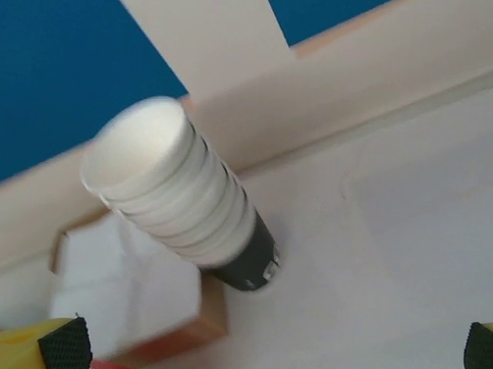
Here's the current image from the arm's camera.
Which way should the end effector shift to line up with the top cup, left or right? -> left
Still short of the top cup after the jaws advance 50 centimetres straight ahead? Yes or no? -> no
